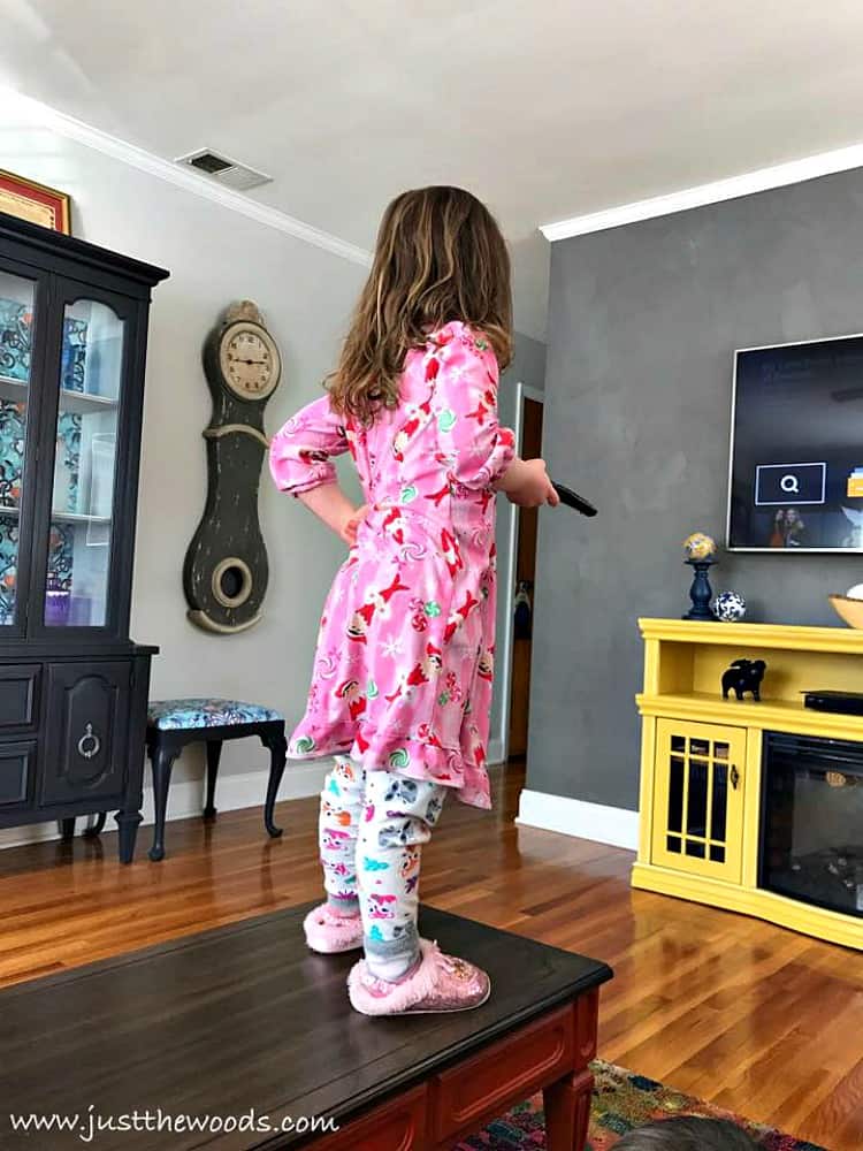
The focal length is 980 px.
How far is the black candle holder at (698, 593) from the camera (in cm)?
340.6
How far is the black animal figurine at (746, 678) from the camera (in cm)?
319.1
